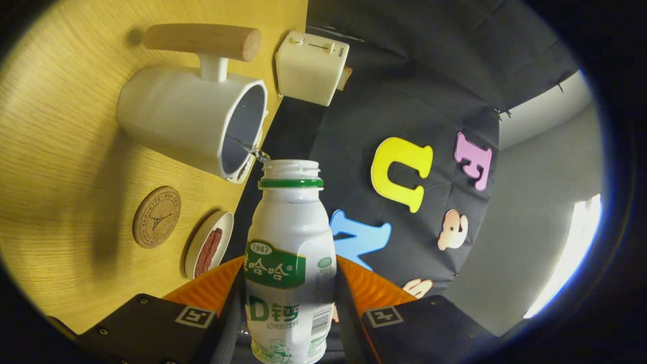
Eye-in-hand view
The white cup @ (196,117) closer than 8 in to the lens?
Yes

How far back from the lens is the round cork coaster @ (156,216), in inches?
7.4

I'm trying to tell which is farther from the camera, the cream box-shaped appliance @ (311,66) or the small white bottle @ (288,258).
cream box-shaped appliance

Of the two, the surface at (253,190) and the surface at (446,237), which one is farther back?
surface at (446,237)

What's the range from the camera to the surface at (411,79), in inches?
32.3

If I'm looking through this camera, how far away is the surface at (282,240), in inches?
4.0

Which is closer to where the photo was taken from, the surface at (362,20) or the surface at (184,42)?
surface at (184,42)

